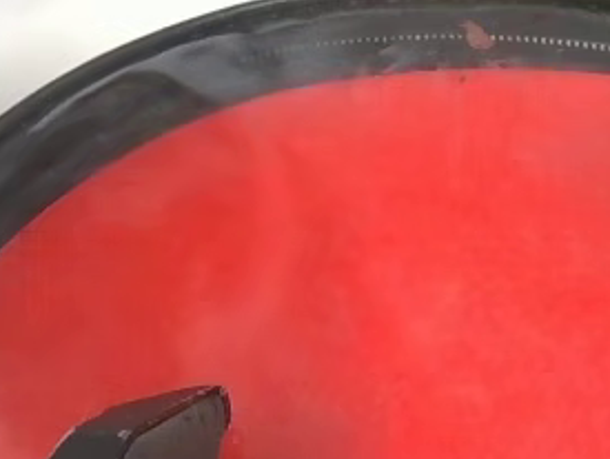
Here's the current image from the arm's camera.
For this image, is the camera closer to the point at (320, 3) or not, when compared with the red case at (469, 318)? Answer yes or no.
no
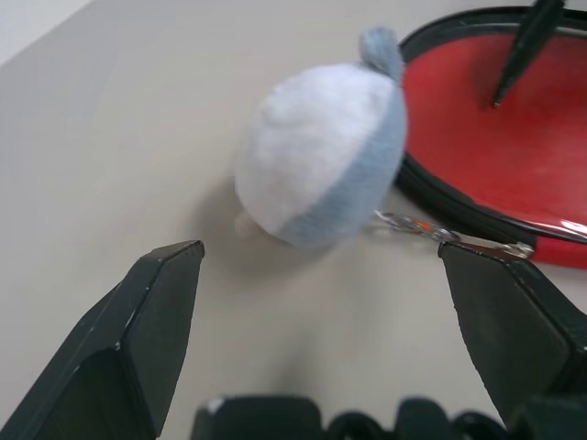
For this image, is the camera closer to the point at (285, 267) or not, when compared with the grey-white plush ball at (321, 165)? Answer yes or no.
no
